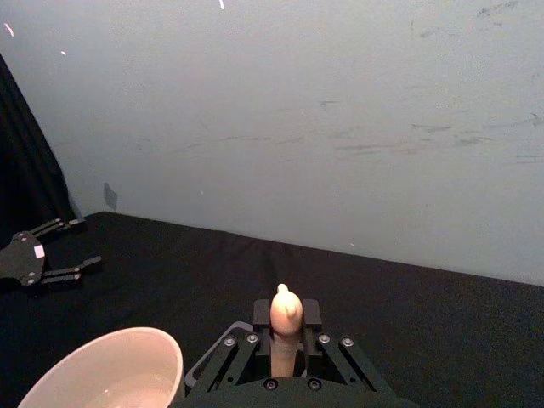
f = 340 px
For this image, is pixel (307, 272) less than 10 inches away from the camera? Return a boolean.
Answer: false
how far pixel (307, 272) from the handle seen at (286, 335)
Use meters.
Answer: 0.319 meters
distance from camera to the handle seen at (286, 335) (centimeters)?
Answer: 15.0 centimeters
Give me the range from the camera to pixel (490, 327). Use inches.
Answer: 12.9 inches
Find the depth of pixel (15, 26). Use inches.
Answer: 28.4 inches
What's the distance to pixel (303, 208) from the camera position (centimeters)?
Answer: 50.9 centimeters
